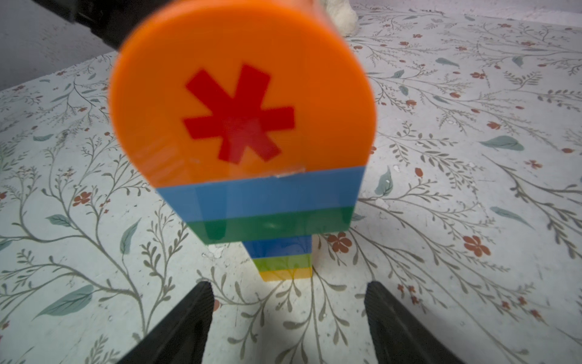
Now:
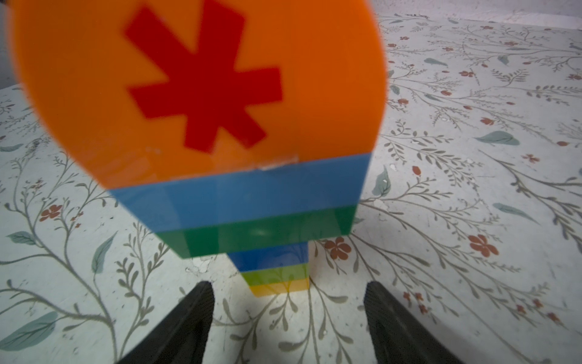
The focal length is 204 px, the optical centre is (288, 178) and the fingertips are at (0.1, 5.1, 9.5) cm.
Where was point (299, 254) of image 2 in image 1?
[304, 245]
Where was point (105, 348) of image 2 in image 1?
[134, 317]
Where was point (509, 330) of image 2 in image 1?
[492, 322]
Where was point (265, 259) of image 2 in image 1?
[274, 248]
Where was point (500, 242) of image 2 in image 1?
[493, 243]
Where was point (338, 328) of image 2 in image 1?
[336, 313]
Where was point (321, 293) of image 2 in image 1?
[322, 281]
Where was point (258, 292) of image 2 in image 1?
[266, 277]
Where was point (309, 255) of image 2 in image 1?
[312, 247]
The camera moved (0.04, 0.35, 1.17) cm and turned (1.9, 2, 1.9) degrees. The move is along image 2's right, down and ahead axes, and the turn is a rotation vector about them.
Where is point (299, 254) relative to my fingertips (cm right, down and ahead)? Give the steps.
In image 1: (304, 245)
Lens distortion: small
Without the rotation = (304, 245) rotated by (-1.9, -2, -1.9) degrees = (299, 252)
Disparity in y = 252 - 254 = -2 px, too small to triangulate
Depth ≈ 8.4 cm
Right of the camera ≈ 0.4 cm
Down from the camera ≈ 2.9 cm
Offset = (right, down, depth) - fingertips = (0.4, 2.9, 8.4) - (0.1, 5.1, 9.5) = (0.3, -2.2, -1.1) cm
Between the fingers? no
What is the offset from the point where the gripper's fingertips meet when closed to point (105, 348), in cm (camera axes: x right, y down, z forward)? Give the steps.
In image 1: (134, 317)
Lens distortion: small
Without the rotation = (134, 317) rotated by (-1.9, -2, -1.9) degrees = (124, 337)
Disparity in x = 124 - 105 = 19 px
Pixels from centre = 124 - 288 = -164 px
Depth = (focal length × move right - pixels from centre × move ahead) / disparity = (204 × 0.04 - (-164) × 1.17) / 19 = (8.16 - (-191.88)) / 19 = 200.04 / 19 = 10.5 cm
Right of the camera ≈ -9.5 cm
Down from the camera ≈ 8.2 cm
Offset = (right, down, depth) - fingertips = (-9.5, 8.2, 10.5) - (0.1, 5.1, 9.5) = (-9.6, 3.1, 1.0) cm
Between the fingers? no
